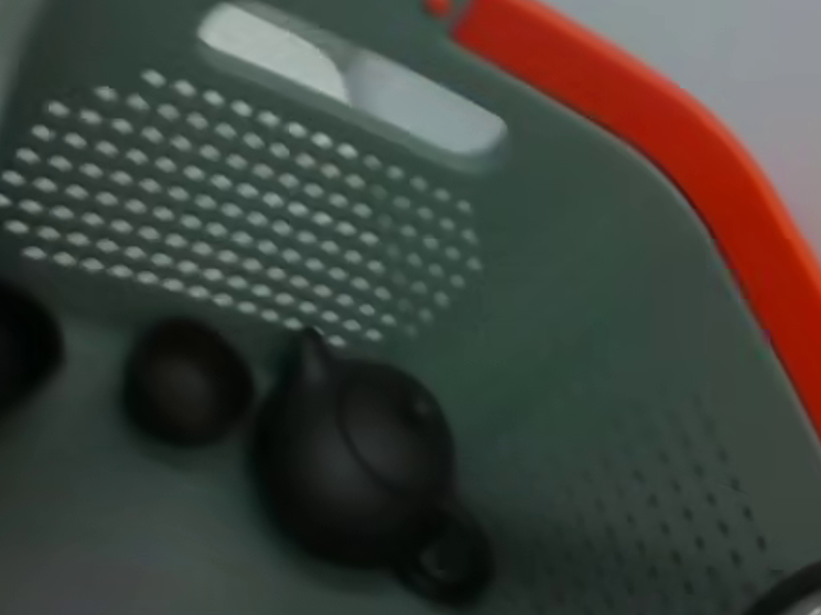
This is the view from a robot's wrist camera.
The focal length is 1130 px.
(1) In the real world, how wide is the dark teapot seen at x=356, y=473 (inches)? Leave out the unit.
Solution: 3.5
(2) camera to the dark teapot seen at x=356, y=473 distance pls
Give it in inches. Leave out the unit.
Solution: 15.3
